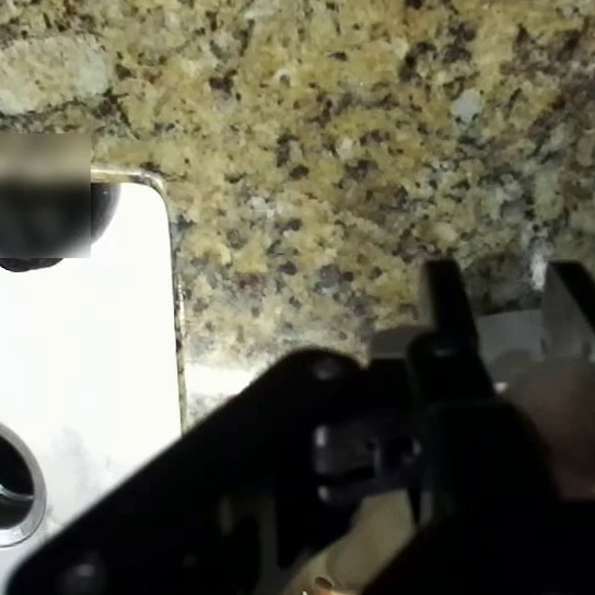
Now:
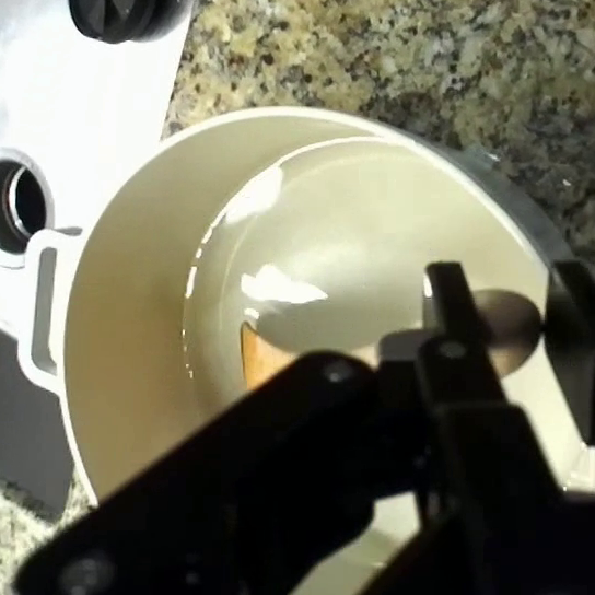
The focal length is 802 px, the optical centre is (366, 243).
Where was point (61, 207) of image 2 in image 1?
[46, 459]
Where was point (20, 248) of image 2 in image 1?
[14, 519]
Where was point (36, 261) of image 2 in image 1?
out of view
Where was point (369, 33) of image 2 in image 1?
[408, 203]
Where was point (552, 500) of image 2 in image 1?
on the gripper
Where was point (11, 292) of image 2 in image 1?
hidden
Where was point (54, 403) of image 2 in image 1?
out of view
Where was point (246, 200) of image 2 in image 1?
hidden
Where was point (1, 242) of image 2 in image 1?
out of view
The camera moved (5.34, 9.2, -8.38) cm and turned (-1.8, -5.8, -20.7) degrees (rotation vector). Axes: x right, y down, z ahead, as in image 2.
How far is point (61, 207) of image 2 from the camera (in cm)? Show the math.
Same point in image 1: (46, 459)
Lens distortion: small
Without the rotation = (46, 459) rotated by (1.8, 5.8, 20.7) degrees = (89, 318)
Shift in y = 318 − 207 = 111 px
Pixels from centre = 318 − 243 = 75 px
Depth = (focal length × move down − pixels from centre × move ahead) / shift = (802 × 9.2 − 75 × (-8.38)) / 111 = (7378.4 − (-628.5)) / 111 = 8006.9 / 111 = 72.1 cm
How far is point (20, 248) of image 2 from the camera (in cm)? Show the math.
Same point in image 1: (14, 519)
Lens distortion: small
Without the rotation = (14, 519) rotated by (1.8, 5.8, 20.7) degrees = (42, 360)
Shift in y = 360 − 248 = 112 px
Pixels from centre = 360 − 243 = 117 px
Depth = (focal length × move down − pixels from centre × move ahead) / shift = (802 × 9.2 − 117 × (-8.38)) / 112 = (7378.4 − (-980.46)) / 112 = 8358.86 / 112 = 74.6 cm
